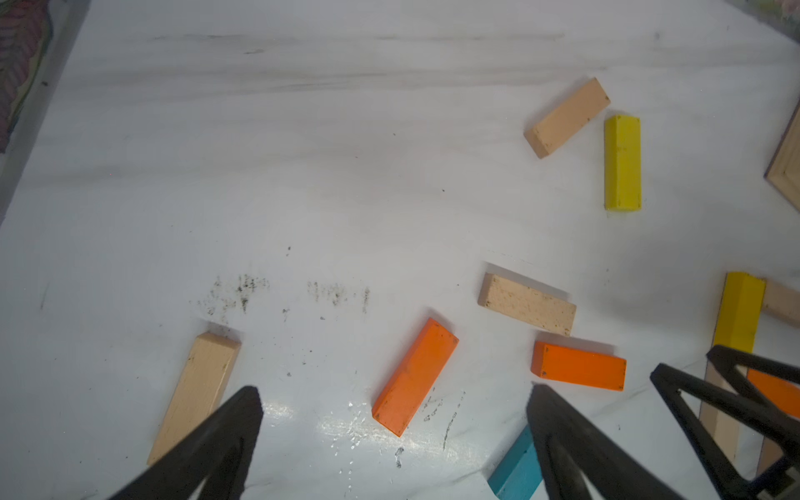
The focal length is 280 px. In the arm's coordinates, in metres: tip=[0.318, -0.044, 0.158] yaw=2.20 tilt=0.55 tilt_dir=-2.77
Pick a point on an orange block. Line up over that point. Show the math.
Orange block: pixel (426, 358)
Going straight down, the gripper lands at: (369, 317)
Error right in the picture ~ 0.046 m
Error up in the picture ~ -0.031 m
Picture right, in the arm's axes = (cos(yaw), sin(yaw)) = (cos(2.20), sin(2.20)) = (-0.589, 0.808)
Picture up, in the arm's axes = (-sin(yaw), cos(yaw)) = (-0.808, -0.589)
Move = error right * picture right + error up * picture up = 0.046 * (-0.589, 0.808) + (-0.031) * (-0.808, -0.589) = (-0.002, 0.055) m
Target = tip + move = (0.318, -0.044) + (-0.002, 0.055) = (0.316, 0.011) m
Distance to move = sqrt((-0.002)**2 + 0.055**2) = 0.055 m
Already lined up (within 0.02 m)? 0.055 >= 0.02, so no
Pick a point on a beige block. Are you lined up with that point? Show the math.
Beige block: pixel (506, 297)
Going straight down, the gripper lands at: (369, 317)
Error right in the picture ~ 0.120 m
Error up in the picture ~ 0.015 m
Picture right, in the arm's axes = (cos(yaw), sin(yaw)) = (cos(2.20), sin(2.20)) = (-0.589, 0.808)
Picture up, in the arm's axes = (-sin(yaw), cos(yaw)) = (-0.808, -0.589)
Move = error right * picture right + error up * picture up = 0.120 * (-0.589, 0.808) + 0.015 * (-0.808, -0.589) = (-0.083, 0.088) m
Target = tip + move = (0.318, -0.044) + (-0.083, 0.088) = (0.235, 0.044) m
Distance to move = sqrt((-0.083)**2 + 0.088**2) = 0.121 m
Lined up (within 0.02 m)? 0.121 >= 0.02, so no
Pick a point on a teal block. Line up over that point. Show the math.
Teal block: pixel (515, 480)
Going straight down, the gripper lands at: (369, 317)
Error right in the picture ~ 0.124 m
Error up in the picture ~ -0.131 m
Picture right, in the arm's axes = (cos(yaw), sin(yaw)) = (cos(2.20), sin(2.20)) = (-0.589, 0.808)
Picture up, in the arm's axes = (-sin(yaw), cos(yaw)) = (-0.808, -0.589)
Move = error right * picture right + error up * picture up = 0.124 * (-0.589, 0.808) + (-0.131) * (-0.808, -0.589) = (0.033, 0.177) m
Target = tip + move = (0.318, -0.044) + (0.033, 0.177) = (0.351, 0.133) m
Distance to move = sqrt(0.033**2 + 0.177**2) = 0.180 m
Already lined up (within 0.02 m)? 0.180 >= 0.02, so no
